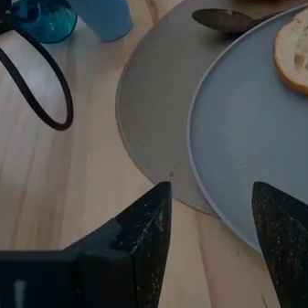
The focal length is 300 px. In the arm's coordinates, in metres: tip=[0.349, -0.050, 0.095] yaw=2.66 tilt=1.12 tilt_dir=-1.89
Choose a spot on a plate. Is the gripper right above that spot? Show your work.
Plate: at (280, 143)
Going straight down, the gripper lands at: (258, 281)
Offset right in the picture ≈ 0.033 m
Offset up in the picture ≈ 0.093 m
Picture right, in the arm's axes = (cos(yaw), sin(yaw)) = (cos(2.66), sin(2.66)) = (-0.886, 0.463)
Picture up, in the arm's axes = (-sin(yaw), cos(yaw)) = (-0.463, -0.886)
Move = offset right × picture right + offset up × picture up = 0.033 × (-0.886, 0.463) + 0.093 × (-0.463, -0.886) = (-0.072, -0.067) m
New position = tip + move = (0.349, -0.050) + (-0.072, -0.067) = (0.277, -0.117) m
Distance to move = √((-0.072)² + (-0.067)²) = 0.098 m
Lined up (within 0.02 m)? 0.098 ≥ 0.02, so no
